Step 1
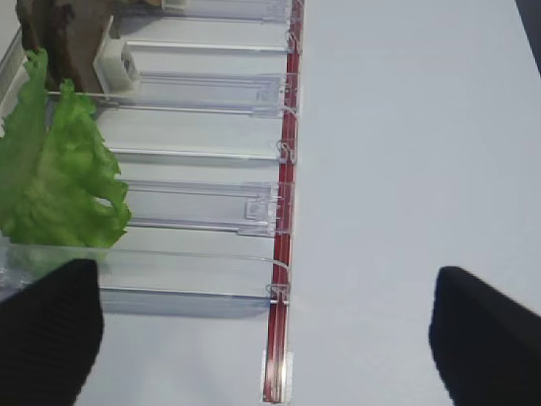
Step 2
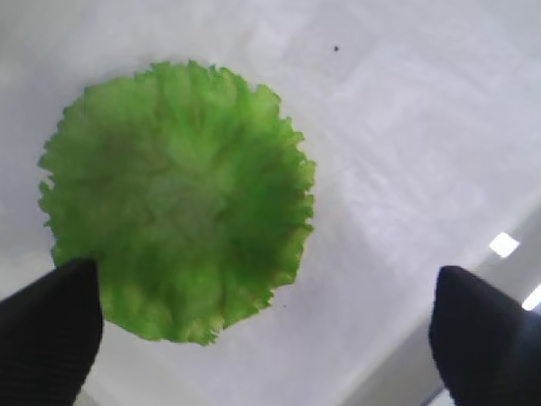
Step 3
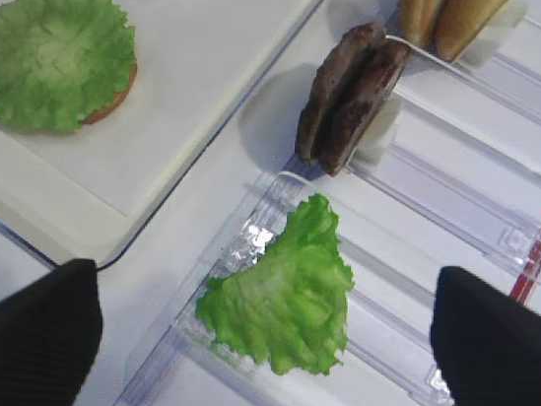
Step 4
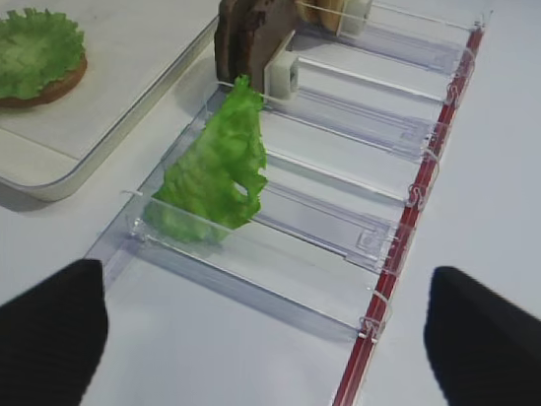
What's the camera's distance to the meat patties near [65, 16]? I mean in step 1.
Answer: 0.301m
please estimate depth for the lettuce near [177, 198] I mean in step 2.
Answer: 0.201m
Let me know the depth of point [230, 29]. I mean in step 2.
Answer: 0.209m
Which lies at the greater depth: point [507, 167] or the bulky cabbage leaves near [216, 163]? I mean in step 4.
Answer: point [507, 167]
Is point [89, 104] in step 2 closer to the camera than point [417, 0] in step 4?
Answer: yes
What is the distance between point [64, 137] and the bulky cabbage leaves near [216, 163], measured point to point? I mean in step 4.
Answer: 0.160m
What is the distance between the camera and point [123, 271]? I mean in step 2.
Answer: 0.204m
